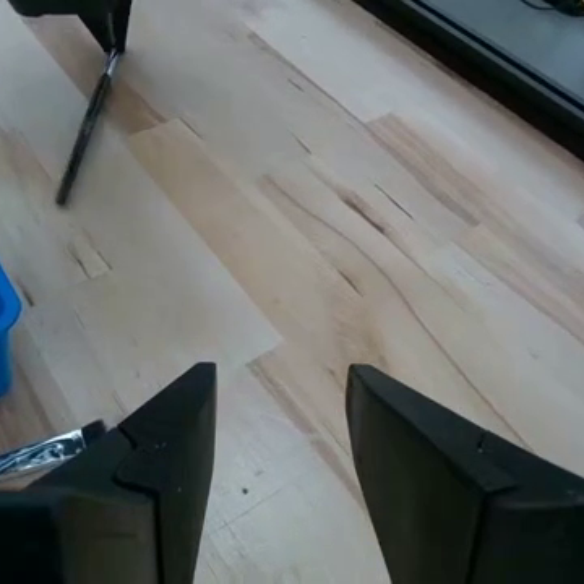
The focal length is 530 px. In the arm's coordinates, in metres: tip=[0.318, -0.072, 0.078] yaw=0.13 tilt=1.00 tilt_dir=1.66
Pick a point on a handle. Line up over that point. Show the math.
Handle: at (86, 138)
Spot straight below the gripper: (246, 508)
Offset right in the picture ≈ -0.086 m
Offset up in the picture ≈ 0.186 m
Picture right, in the arm's axes = (cos(yaw), sin(yaw)) = (cos(0.13), sin(0.13)) = (0.992, 0.130)
Picture up, in the arm's axes = (-sin(yaw), cos(yaw)) = (-0.130, 0.992)
Move = offset right × picture right + offset up × picture up = -0.086 × (0.992, 0.130) + 0.186 × (-0.130, 0.992) = (-0.109, 0.173) m
New position = tip + move = (0.318, -0.072) + (-0.109, 0.173) = (0.209, 0.101) m
Distance to move = √((-0.109)² + 0.173²) = 0.204 m
Already lined up (within 0.02 m)? 0.204 ≥ 0.02, so no
